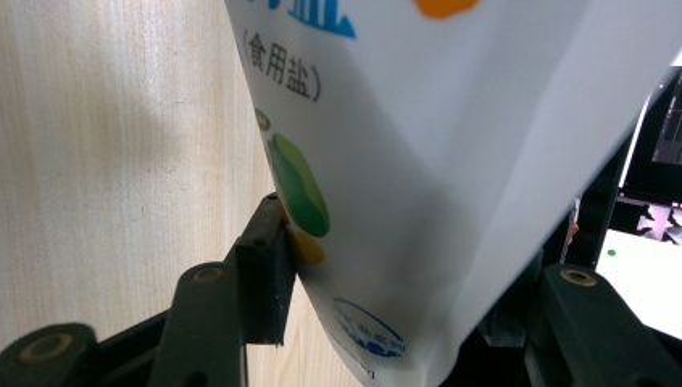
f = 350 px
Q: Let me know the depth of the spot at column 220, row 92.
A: 183 mm
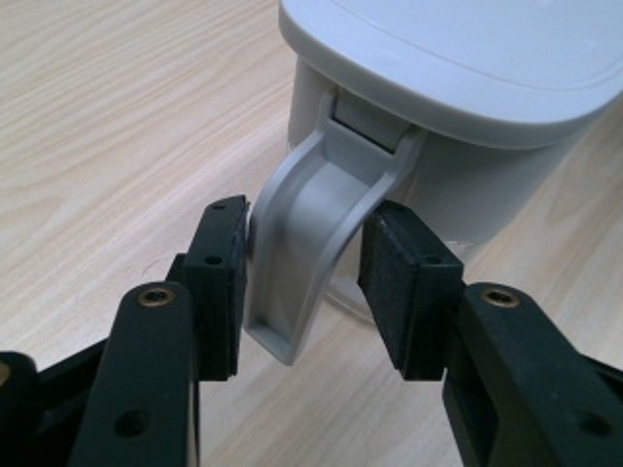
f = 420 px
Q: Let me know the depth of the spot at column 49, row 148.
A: 207 mm
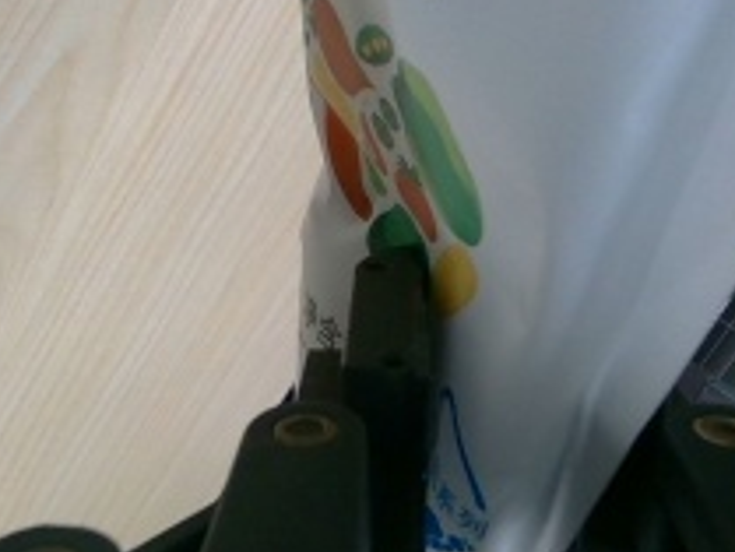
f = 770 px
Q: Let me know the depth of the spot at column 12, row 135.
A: 231 mm
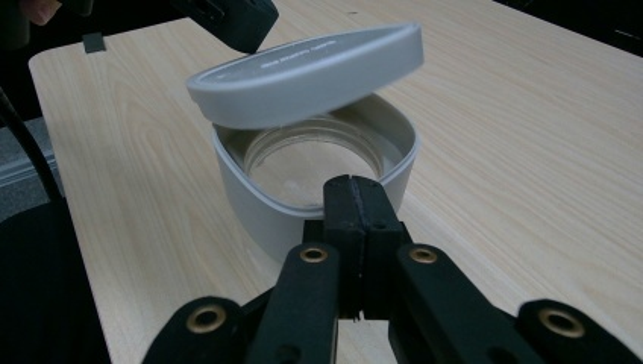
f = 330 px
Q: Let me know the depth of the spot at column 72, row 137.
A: 278 mm
